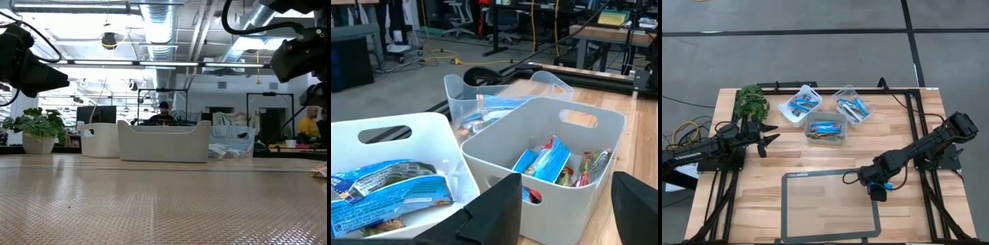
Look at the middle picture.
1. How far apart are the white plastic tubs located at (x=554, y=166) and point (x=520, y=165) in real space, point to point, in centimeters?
About 4.1 cm apart.
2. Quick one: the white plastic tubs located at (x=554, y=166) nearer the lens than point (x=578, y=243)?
no
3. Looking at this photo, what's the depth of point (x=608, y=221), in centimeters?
Maybe 30.4 cm.
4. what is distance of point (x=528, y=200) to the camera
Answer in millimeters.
Its depth is about 266 mm.
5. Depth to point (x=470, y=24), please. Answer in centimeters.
It's roughly 569.4 cm from the lens.
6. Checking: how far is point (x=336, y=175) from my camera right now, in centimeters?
Somewhere near 29.5 cm.
